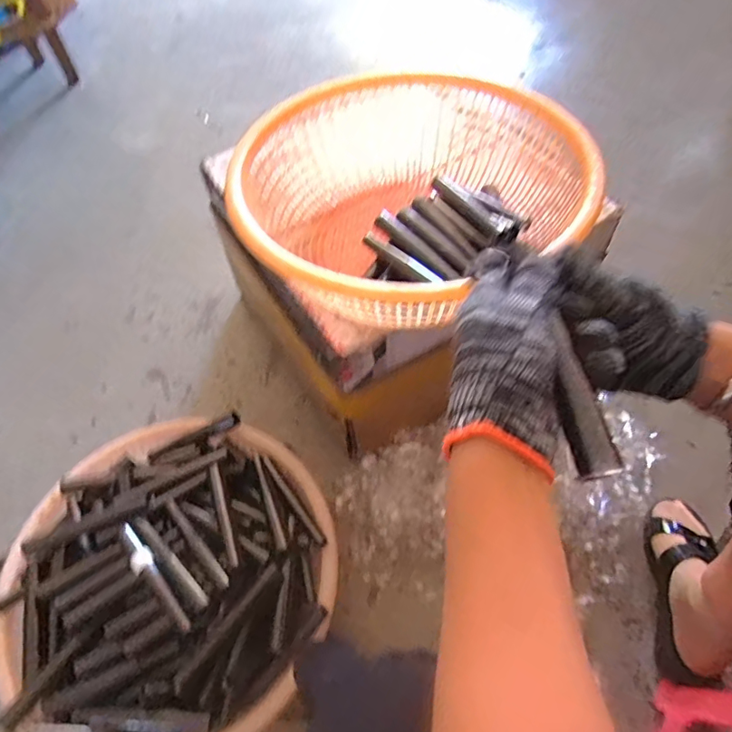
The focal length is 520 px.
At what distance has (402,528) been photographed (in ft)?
2.34

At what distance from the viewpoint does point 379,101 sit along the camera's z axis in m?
0.71

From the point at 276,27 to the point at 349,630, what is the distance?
1620mm

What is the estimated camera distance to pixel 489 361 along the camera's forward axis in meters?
0.26

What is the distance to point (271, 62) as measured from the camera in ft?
5.00

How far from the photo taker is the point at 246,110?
1366mm

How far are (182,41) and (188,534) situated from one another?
1.65 m

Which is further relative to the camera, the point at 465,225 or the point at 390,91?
the point at 390,91

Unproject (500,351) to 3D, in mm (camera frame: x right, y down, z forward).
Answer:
(68, -7, 261)

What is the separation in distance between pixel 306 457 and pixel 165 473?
0.25 m

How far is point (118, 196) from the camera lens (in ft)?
3.97

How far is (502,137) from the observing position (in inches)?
27.48

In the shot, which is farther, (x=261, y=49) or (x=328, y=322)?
(x=261, y=49)

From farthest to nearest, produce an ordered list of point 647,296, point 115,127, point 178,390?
point 115,127, point 178,390, point 647,296

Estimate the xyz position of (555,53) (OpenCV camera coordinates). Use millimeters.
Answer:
(555, -912, 1526)

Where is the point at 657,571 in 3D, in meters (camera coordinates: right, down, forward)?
(0.395, 0.279, 0.700)

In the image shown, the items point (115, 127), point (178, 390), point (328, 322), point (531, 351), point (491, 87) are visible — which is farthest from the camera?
point (115, 127)

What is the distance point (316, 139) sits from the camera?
711 mm

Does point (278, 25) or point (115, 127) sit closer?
point (115, 127)

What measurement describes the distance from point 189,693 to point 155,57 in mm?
1698

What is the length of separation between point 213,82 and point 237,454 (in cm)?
118.7

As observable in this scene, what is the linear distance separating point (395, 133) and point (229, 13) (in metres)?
1.35

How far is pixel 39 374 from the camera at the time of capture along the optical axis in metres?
0.92
